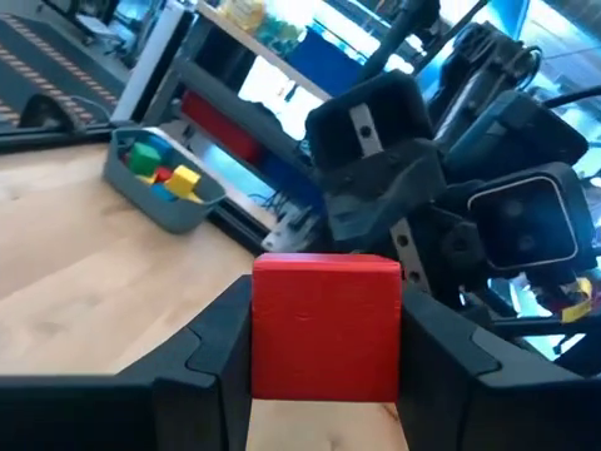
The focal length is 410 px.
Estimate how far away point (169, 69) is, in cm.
240.5
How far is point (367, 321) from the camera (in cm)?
8.1
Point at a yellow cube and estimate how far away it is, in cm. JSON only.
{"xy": [183, 181], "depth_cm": 52.9}
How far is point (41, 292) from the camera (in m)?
0.334
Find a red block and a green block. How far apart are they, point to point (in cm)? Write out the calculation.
Red block: at (326, 296), depth ≈ 8.0 cm
Green block: at (144, 155), depth ≈ 50.8 cm
Gap in the image plane ≈ 20.5 cm
Depth gap = 50.8 - 8.0 = 42.8 cm
Straight-line distance = sqrt(gap in the image plane^2 + depth gap^2) = sqrt(20.5^2 + 42.8^2) = 47.5 cm
